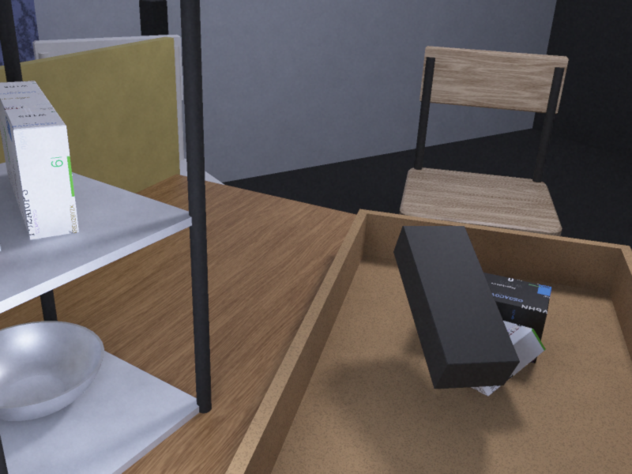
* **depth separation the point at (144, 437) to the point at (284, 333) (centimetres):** 19.1
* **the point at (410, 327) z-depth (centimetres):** 85.7
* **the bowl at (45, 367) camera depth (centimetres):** 72.8
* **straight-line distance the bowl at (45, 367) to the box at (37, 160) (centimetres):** 30.7
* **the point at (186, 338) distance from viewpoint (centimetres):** 81.6
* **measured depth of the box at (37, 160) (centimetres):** 51.6
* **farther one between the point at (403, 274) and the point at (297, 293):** point at (297, 293)
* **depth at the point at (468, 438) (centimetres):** 67.1
